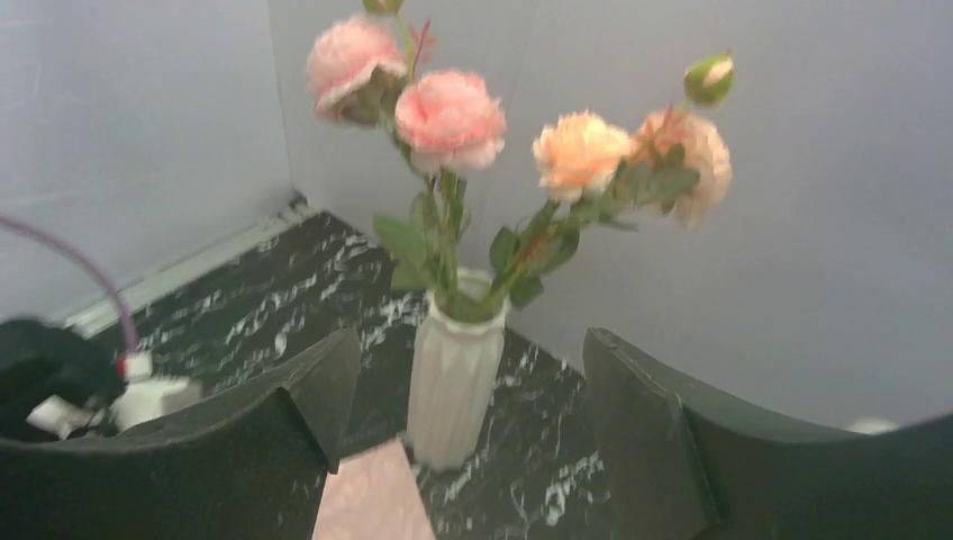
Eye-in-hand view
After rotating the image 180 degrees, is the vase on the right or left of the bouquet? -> Right.
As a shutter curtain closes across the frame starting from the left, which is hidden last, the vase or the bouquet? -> The bouquet.
